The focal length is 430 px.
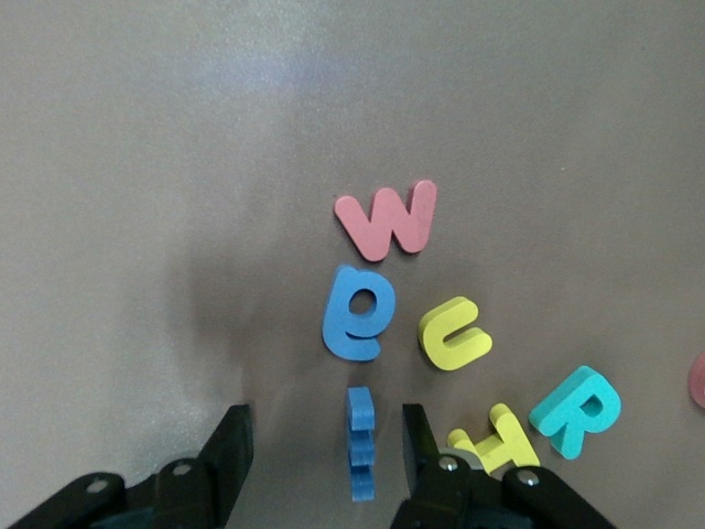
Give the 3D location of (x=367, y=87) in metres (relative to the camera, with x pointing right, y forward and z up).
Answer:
(0.004, 0.145, 0.061)

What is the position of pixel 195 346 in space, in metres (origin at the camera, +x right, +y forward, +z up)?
(-0.058, 0.155, -0.029)

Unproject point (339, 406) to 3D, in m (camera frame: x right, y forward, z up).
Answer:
(-0.006, 0.167, -0.055)

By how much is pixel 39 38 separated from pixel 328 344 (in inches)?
5.25

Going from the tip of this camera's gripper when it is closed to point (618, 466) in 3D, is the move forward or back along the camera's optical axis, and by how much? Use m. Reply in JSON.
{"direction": "forward", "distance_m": 0.026}

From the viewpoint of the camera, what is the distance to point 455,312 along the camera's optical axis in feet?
0.514

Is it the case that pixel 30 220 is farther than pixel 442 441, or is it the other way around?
pixel 442 441

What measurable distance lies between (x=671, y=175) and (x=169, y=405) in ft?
0.694

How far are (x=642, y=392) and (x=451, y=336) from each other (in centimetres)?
9.4

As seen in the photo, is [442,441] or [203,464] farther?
[442,441]

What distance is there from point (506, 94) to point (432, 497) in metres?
0.131

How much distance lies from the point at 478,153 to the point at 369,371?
0.091m

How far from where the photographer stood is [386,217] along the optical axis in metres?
0.146

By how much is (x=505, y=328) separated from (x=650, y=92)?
0.104 metres

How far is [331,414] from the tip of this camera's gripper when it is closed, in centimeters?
0.4

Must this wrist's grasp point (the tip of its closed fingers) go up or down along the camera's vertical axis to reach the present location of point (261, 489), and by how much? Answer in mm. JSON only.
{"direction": "down", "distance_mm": 30}

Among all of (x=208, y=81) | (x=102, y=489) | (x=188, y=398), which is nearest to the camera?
(x=102, y=489)

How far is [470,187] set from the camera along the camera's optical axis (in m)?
0.156

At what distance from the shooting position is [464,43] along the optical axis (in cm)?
14.6

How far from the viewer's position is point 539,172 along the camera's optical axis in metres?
0.158

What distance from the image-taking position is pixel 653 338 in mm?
179

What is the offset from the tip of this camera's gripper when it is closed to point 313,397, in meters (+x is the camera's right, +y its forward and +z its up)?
(-0.005, 0.001, 0.009)

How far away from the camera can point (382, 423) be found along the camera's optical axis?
0.170m

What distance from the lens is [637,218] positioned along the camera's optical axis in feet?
0.547

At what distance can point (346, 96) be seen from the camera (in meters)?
0.144

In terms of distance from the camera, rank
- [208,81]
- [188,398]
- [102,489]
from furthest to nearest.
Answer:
1. [188,398]
2. [208,81]
3. [102,489]

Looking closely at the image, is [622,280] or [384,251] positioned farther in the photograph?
[622,280]
